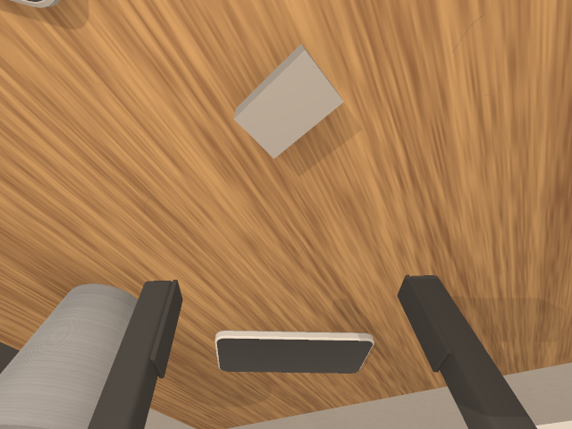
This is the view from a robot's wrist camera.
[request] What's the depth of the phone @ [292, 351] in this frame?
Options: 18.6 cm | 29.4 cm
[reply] 29.4 cm
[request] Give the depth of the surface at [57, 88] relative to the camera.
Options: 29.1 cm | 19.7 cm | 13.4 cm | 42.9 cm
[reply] 13.4 cm
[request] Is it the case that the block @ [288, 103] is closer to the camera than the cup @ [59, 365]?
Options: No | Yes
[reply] Yes
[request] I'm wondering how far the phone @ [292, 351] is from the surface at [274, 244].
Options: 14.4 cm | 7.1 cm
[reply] 14.4 cm
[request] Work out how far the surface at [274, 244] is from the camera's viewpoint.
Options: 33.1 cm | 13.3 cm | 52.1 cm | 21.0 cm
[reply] 21.0 cm
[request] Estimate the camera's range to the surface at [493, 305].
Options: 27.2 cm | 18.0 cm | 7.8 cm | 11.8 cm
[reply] 27.2 cm
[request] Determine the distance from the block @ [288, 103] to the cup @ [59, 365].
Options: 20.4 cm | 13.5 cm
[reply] 20.4 cm
